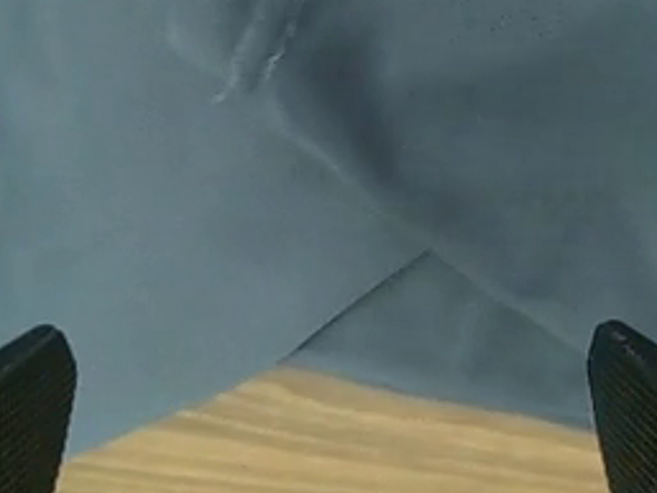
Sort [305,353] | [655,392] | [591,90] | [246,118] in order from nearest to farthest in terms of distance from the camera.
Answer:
1. [655,392]
2. [591,90]
3. [246,118]
4. [305,353]

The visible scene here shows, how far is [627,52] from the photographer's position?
0.618 feet

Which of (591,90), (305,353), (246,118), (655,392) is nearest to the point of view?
(655,392)

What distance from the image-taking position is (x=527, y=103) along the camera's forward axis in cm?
19.9

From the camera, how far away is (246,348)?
24.6 centimetres

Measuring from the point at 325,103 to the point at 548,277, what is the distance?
2.36 inches

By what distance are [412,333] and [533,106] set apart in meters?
0.06

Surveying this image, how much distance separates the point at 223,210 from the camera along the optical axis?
0.759ft

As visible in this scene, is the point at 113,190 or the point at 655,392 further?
the point at 113,190

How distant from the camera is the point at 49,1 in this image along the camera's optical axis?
0.22 metres

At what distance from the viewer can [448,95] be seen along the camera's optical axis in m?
0.20

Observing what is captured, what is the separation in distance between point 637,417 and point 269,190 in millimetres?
120

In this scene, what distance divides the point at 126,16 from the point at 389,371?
0.10 meters

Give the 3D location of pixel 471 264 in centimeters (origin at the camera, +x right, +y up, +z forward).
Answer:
(3.1, -0.4, 21.8)

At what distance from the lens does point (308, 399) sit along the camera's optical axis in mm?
247

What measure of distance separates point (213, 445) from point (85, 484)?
4.5 cm

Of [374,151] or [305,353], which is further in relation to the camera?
[305,353]

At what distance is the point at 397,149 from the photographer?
0.694 feet

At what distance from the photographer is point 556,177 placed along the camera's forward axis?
20.4 cm

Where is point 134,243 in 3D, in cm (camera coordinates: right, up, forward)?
(-4.6, 0.1, 24.3)

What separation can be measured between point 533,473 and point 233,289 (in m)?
0.08

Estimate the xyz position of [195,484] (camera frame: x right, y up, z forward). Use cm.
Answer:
(-3.5, -6.3, 27.0)

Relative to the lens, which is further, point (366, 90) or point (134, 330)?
point (134, 330)
